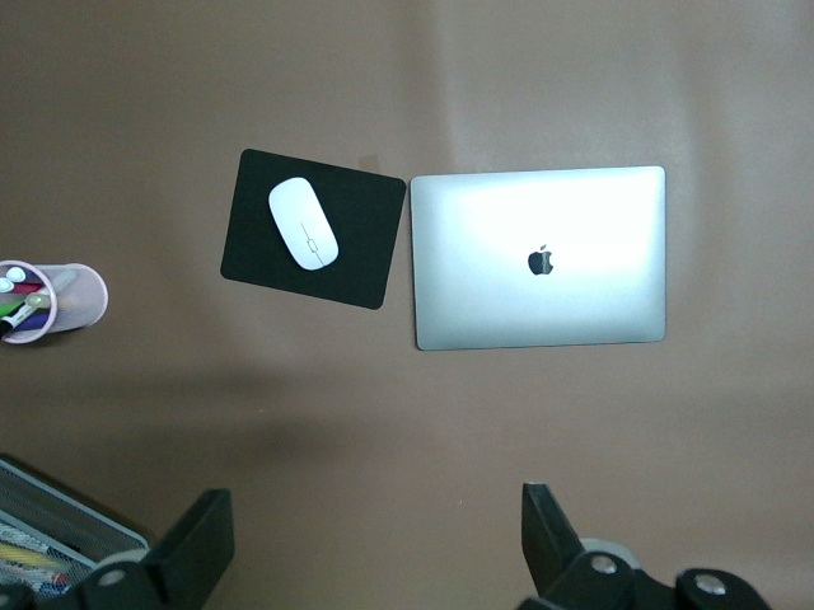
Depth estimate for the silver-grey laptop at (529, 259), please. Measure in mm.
593mm
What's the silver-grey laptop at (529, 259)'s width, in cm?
20.8cm
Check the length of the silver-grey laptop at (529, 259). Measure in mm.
302mm
